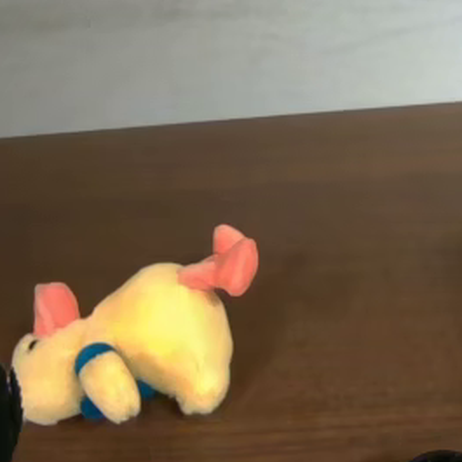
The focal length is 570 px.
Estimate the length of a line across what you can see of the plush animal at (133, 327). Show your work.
True span ≈ 11.7 cm
Endpoints: (20, 341), (225, 317)
Span in pixels = sqrt((225 - 20)^2 + (341 - 317)^2) = 206 px
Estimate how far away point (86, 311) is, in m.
0.375
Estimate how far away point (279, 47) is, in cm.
58.7
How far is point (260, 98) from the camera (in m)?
0.616
